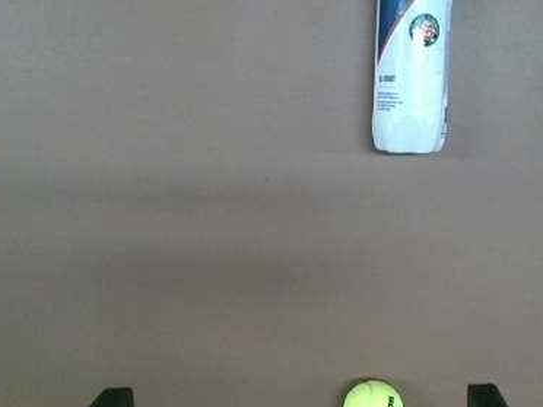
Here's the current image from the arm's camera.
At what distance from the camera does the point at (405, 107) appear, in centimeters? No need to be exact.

52 cm.

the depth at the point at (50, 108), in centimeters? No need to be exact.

64 cm.

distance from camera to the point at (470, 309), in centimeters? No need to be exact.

62 cm.

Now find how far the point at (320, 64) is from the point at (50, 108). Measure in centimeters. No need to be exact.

30 cm.

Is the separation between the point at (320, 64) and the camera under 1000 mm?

Yes.

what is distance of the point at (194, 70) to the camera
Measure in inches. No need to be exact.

24 in.

